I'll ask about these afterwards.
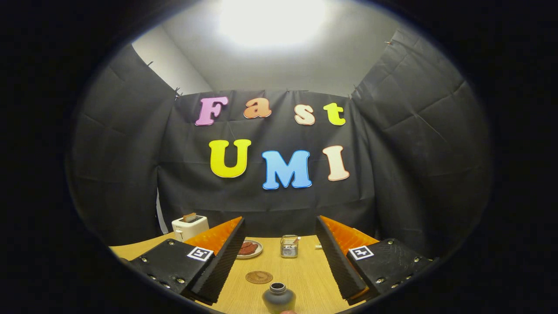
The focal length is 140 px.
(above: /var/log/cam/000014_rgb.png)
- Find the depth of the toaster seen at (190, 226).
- That's 19 inches.
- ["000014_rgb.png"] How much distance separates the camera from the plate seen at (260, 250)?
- The depth is 20 inches.
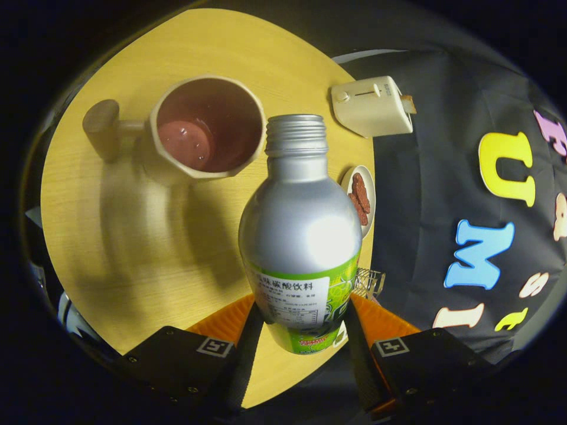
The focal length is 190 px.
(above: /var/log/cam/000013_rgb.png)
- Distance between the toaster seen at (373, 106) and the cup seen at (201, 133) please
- They're about 15 inches apart.
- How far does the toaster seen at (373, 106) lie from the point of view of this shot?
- It's about 14 inches away.
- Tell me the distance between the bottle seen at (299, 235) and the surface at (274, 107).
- About 13 inches, straight-line.
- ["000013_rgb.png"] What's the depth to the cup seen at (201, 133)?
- Its depth is about 8 inches.
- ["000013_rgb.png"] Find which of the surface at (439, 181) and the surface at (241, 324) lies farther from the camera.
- The surface at (439, 181) is more distant.
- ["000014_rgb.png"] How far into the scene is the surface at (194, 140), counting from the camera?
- Close to 40 inches.
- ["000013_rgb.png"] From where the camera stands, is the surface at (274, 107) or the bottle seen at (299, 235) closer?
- The closer one is the bottle seen at (299, 235).
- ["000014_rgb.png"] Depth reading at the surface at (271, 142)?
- About 40 inches from the camera.
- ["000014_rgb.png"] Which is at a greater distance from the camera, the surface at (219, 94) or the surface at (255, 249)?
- The surface at (219, 94) is further away.
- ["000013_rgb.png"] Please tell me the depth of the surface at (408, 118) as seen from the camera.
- Approximately 16 inches.
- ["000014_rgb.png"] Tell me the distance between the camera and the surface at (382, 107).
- Approximately 29 inches.
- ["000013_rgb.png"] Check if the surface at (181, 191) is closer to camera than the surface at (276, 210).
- No
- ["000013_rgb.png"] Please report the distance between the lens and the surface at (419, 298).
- Looks like 23 inches.
